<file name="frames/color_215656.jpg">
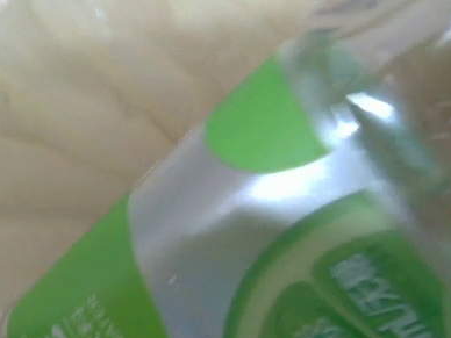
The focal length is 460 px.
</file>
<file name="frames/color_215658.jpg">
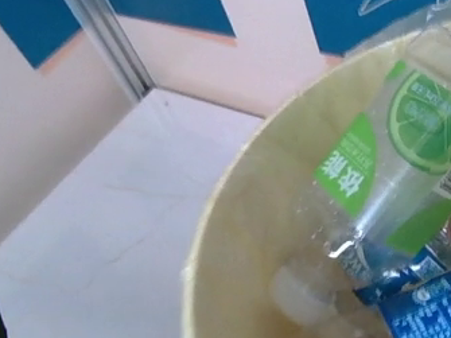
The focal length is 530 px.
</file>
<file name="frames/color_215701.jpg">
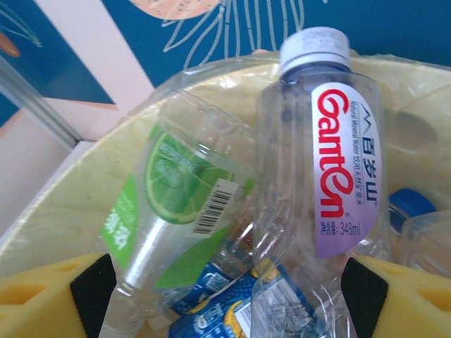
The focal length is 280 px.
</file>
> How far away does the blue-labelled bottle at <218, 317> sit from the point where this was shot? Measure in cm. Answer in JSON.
{"estimate_cm": 15.1}
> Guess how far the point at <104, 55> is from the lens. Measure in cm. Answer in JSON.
{"estimate_cm": 40.5}
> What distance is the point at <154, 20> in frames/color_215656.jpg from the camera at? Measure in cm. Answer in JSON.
{"estimate_cm": 14.5}
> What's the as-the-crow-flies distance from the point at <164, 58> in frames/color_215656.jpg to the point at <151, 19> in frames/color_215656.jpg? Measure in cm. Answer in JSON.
{"estimate_cm": 1.3}
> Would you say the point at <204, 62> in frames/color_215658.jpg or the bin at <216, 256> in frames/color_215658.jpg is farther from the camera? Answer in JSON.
{"estimate": "point at <204, 62> in frames/color_215658.jpg"}
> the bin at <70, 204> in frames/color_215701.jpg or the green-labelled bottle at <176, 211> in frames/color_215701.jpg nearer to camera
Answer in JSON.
{"estimate": "green-labelled bottle"}
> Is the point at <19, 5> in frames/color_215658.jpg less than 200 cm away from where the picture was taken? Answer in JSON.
{"estimate": true}
